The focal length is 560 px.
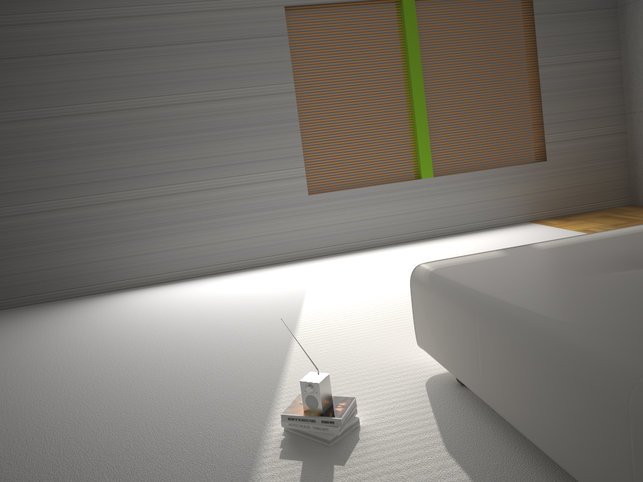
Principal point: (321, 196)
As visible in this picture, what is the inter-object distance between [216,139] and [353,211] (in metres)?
1.60

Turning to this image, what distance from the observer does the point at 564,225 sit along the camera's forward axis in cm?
589

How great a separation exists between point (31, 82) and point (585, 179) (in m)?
5.98

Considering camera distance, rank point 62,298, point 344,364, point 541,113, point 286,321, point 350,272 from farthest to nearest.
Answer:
point 541,113 → point 62,298 → point 350,272 → point 286,321 → point 344,364

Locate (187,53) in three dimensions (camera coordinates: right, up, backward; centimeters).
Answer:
(-131, 140, -544)

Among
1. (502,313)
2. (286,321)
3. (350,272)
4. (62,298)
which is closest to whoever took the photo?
(502,313)

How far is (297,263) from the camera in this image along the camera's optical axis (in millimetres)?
5677

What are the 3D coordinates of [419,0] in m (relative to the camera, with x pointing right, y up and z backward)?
(1.06, 2.11, -5.98)

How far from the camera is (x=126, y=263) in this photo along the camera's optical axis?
5.44 metres

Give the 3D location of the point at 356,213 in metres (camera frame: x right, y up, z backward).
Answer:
(0.37, -0.18, -5.90)

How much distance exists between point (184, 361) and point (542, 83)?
16.4 ft

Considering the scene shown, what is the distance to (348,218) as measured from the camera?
5.89 m

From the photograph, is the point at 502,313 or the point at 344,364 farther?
the point at 344,364

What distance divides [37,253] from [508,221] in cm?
492

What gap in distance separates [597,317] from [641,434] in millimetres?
477

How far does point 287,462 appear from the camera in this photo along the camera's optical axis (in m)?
2.08

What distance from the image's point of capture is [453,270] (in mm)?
2549

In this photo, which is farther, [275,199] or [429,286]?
[275,199]

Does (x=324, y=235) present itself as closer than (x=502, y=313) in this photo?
No

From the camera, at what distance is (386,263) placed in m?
5.17

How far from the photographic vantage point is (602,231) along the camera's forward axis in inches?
116

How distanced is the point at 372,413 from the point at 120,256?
3767mm

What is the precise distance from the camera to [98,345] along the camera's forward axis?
3788 mm
